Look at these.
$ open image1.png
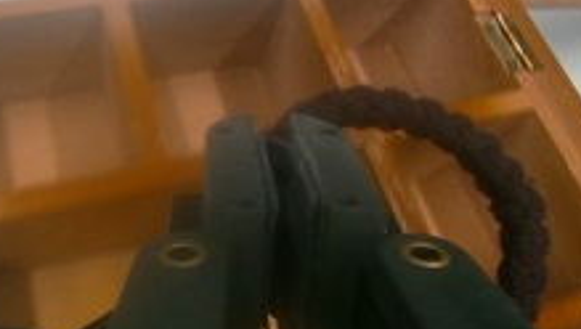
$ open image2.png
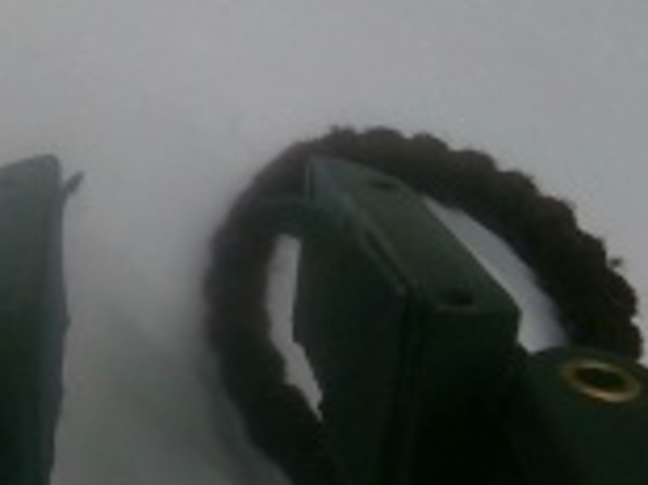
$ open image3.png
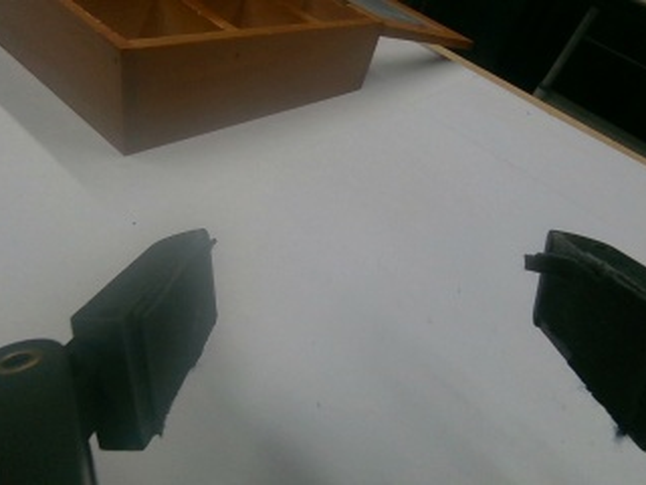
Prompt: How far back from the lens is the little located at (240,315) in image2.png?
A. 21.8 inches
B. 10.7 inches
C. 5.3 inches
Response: C. 5.3 inches

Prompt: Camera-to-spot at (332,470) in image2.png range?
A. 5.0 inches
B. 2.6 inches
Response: A. 5.0 inches

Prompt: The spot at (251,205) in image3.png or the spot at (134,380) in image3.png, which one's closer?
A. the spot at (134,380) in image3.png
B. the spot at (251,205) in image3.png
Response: A. the spot at (134,380) in image3.png

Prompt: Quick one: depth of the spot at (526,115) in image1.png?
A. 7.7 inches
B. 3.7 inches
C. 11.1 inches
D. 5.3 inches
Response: A. 7.7 inches

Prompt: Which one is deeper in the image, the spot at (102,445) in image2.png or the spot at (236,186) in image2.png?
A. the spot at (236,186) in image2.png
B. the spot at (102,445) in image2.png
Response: A. the spot at (236,186) in image2.png

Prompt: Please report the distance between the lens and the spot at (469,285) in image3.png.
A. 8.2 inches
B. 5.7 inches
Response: A. 8.2 inches

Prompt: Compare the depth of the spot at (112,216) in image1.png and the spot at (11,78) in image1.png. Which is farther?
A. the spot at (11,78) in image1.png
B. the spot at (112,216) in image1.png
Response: A. the spot at (11,78) in image1.png

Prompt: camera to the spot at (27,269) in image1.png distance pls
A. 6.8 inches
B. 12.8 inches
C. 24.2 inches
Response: A. 6.8 inches

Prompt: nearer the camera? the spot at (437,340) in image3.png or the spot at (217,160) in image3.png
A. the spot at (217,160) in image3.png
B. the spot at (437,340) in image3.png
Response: B. the spot at (437,340) in image3.png

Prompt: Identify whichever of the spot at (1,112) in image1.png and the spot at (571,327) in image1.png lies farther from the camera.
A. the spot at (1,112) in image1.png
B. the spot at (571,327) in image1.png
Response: A. the spot at (1,112) in image1.png

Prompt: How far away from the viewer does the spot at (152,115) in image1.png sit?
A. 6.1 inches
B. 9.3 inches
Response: A. 6.1 inches

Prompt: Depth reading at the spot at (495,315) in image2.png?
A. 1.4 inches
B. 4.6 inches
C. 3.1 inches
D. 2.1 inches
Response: C. 3.1 inches

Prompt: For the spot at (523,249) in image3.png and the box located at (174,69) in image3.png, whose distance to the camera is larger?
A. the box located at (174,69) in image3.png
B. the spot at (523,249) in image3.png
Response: B. the spot at (523,249) in image3.png

